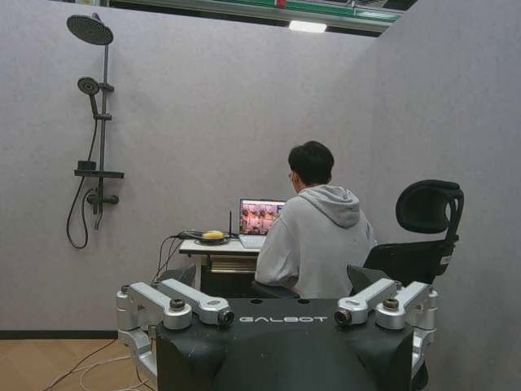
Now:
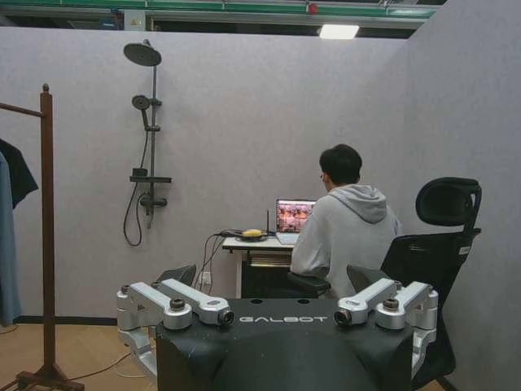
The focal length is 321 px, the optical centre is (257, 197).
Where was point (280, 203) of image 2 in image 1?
[244, 203]
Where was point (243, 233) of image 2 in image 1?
[203, 235]
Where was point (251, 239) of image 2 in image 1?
[212, 241]
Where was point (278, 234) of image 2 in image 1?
[241, 236]
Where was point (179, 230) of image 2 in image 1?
[132, 231]
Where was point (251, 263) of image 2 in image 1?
[212, 269]
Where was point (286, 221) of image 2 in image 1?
[249, 222]
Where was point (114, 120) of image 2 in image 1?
[57, 105]
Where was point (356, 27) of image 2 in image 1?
[324, 25]
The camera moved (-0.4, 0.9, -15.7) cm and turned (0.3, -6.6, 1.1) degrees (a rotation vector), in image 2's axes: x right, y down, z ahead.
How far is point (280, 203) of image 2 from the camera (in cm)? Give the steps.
In image 1: (244, 203)
Lens distortion: small
Corrected for the turn = (244, 203) rotated by (-0.3, 6.6, -1.1) degrees = (281, 205)
Shift in y = 205 - 203 = 2 px, too small to triangulate
Depth ≈ 216.6 cm
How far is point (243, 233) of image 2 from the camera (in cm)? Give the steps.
In image 1: (203, 235)
Lens distortion: small
Corrected for the turn = (203, 235) rotated by (-0.3, 6.6, -1.1) degrees = (241, 237)
Shift in y = 237 - 233 = 4 px, too small to triangulate
Depth ≈ 202.5 cm
